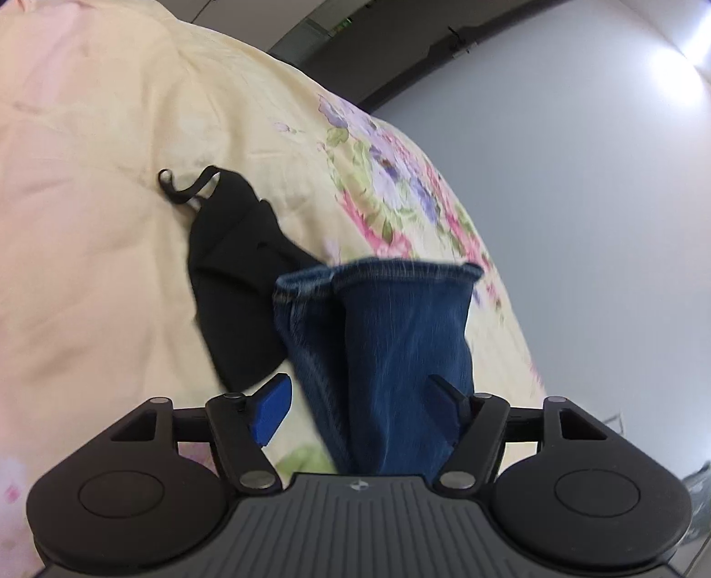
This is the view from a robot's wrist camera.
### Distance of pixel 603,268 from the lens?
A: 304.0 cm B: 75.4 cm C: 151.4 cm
C: 151.4 cm

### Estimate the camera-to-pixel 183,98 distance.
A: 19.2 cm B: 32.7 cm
A: 19.2 cm

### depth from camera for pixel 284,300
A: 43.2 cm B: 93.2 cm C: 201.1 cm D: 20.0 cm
D: 20.0 cm

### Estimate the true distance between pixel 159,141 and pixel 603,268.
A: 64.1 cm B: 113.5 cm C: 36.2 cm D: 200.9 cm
D: 200.9 cm

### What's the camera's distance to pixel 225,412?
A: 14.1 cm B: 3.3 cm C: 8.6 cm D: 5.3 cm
C: 8.6 cm

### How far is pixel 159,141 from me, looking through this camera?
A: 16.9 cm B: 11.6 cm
A: 16.9 cm

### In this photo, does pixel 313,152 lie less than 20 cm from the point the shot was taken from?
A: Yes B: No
B: No

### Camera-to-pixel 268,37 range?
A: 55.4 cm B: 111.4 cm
B: 111.4 cm

